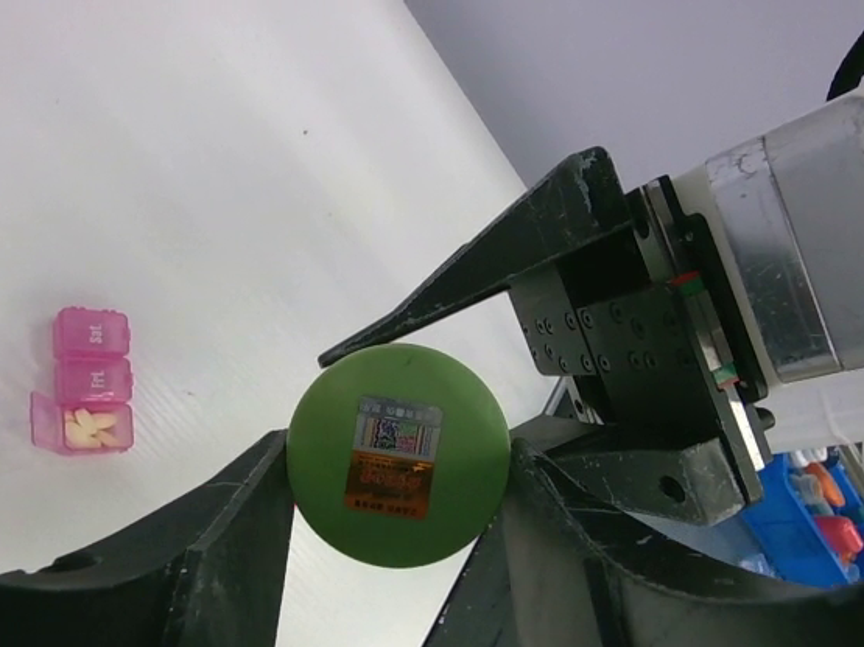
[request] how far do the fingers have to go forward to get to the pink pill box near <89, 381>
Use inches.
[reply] approx. 5.4 in
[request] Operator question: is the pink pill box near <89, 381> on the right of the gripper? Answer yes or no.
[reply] no
